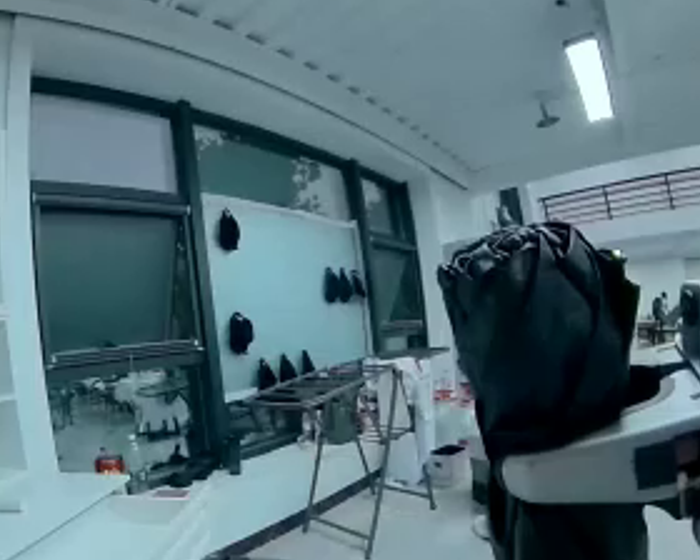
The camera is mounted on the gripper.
[request] How far apart, point to point, are point column 68, row 381 and point column 228, row 418? Use feet. A rough figure will do. Answer in JSON.
[reply] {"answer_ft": 3}
[request] Compute the depth of point column 228, row 418 in camera coordinates. Use feet. A rough figure will do. Answer in JSON.
[reply] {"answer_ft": 6}
[request] For this image, determine the depth of point column 251, row 126. Use feet. A rough figure will do. Answer in JSON.
[reply] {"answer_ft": 9}
[request] What's the camera's distance to point column 16, row 206? Use feet. A rough figure will do. Answer in JSON.
[reply] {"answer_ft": 3}
[request] the depth at point column 431, row 271? Use feet. A rough figure will do. Answer in JSON.
[reply] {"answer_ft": 13}
[request] Give me the range from the camera to point column 68, row 381. Use feet. A rough figure will do. Answer in JSON.
[reply] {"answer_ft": 4}
[request] depth from camera for point column 336, row 373
Use feet. A rough figure will do. Answer in JSON.
[reply] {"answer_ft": 7}
